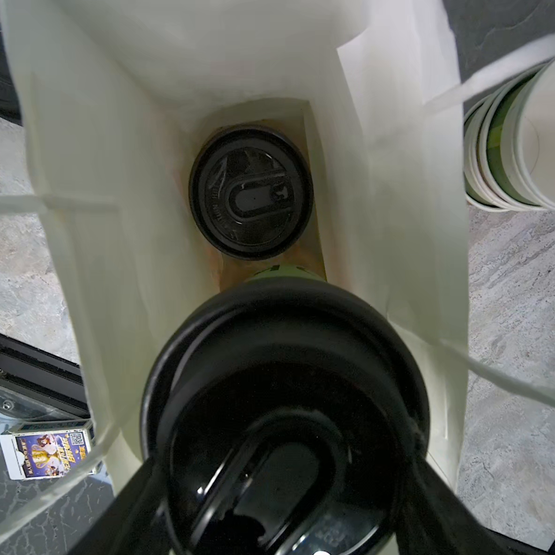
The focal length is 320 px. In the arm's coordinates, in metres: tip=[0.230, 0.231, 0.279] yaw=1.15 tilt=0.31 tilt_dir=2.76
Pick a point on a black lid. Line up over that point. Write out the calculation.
Black lid: at (283, 389)
Where the gripper would land: (282, 283)
Gap right in the image: about 0.001 m
Gap up in the image: about 0.028 m, ignoring height (the point only appears below the landing spot because of the viewpoint)
Image right, in the arm's axes = (cos(yaw), sin(yaw)) = (cos(1.15), sin(1.15)) = (0.408, 0.913)
Image up, in the arm's axes = (-sin(yaw), cos(yaw)) = (-0.913, 0.408)
Move = gap right * image right + gap up * image up = 0.001 * (0.408, 0.913) + 0.028 * (-0.913, 0.408) = (-0.025, 0.012) m
New position = tip + move = (0.230, 0.231) + (-0.025, 0.012) = (0.205, 0.243) m
Distance to move = sqrt((-0.025)^2 + 0.012^2) = 0.028 m
Already lined up (within 0.02 m)? 0.028 >= 0.02, so no
